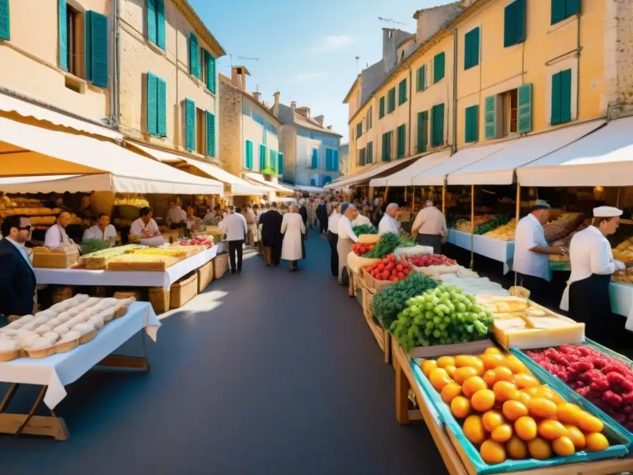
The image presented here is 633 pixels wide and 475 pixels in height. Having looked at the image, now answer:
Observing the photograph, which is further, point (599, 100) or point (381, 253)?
point (599, 100)

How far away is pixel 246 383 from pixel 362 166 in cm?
2841

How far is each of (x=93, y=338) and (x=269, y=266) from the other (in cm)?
842

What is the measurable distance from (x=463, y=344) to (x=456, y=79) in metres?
14.6

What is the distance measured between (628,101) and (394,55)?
21683 millimetres

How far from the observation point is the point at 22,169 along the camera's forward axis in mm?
5832

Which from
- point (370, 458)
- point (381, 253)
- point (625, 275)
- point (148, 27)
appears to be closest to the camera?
point (370, 458)

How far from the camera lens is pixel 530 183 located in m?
7.30

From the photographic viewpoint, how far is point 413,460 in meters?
3.30

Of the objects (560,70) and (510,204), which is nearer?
(560,70)

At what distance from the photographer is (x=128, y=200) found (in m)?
10.8

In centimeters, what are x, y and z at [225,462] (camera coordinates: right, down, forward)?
(-66, 162, 325)

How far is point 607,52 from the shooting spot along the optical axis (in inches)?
372

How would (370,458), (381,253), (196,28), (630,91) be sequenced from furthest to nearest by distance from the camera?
(196,28)
(630,91)
(381,253)
(370,458)

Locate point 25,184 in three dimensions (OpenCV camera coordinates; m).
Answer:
(-4.18, -0.77, 6.50)

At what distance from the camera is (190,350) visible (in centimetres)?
560

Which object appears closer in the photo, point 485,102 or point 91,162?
point 91,162

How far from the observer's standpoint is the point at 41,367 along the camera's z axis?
10.8ft

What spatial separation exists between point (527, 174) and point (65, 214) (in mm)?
7487

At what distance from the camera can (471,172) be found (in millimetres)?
9320

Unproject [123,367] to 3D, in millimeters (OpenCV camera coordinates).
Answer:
(-2124, 1435, 4988)

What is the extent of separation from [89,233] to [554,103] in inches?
423

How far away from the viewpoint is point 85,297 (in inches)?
191
